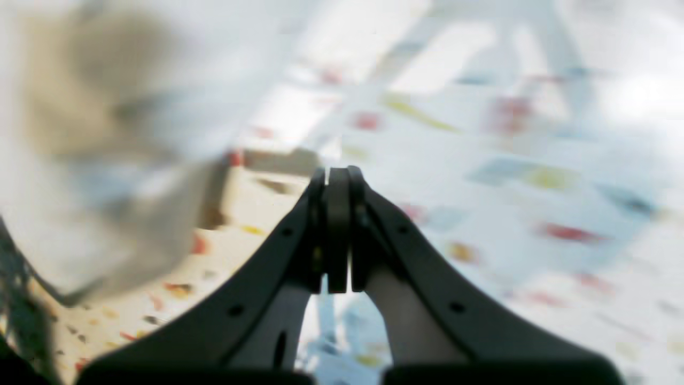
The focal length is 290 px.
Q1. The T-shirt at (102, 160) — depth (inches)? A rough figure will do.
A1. 6 inches

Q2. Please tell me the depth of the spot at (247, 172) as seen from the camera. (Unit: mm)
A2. 140 millimeters

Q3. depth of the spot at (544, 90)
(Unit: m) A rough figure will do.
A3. 0.10 meters

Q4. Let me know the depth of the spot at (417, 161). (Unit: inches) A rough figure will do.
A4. 5 inches

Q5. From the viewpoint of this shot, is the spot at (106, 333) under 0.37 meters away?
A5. Yes

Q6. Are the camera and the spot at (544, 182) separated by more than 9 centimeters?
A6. Yes

